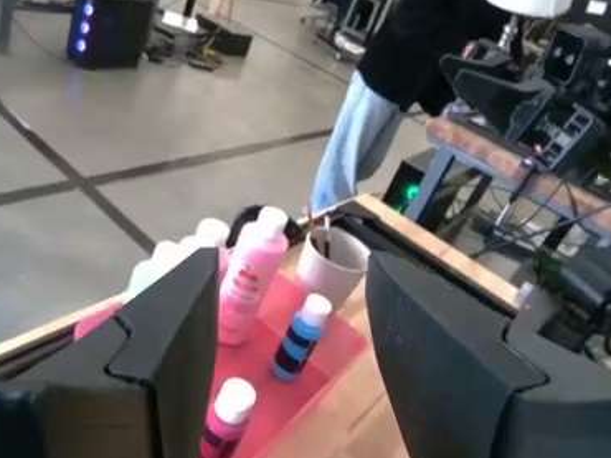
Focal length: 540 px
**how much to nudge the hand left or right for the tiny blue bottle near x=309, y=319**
Right: 5.4 cm

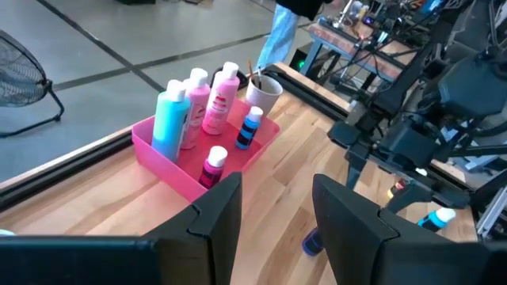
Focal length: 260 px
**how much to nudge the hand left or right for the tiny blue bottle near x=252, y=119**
Left: 1.7 cm

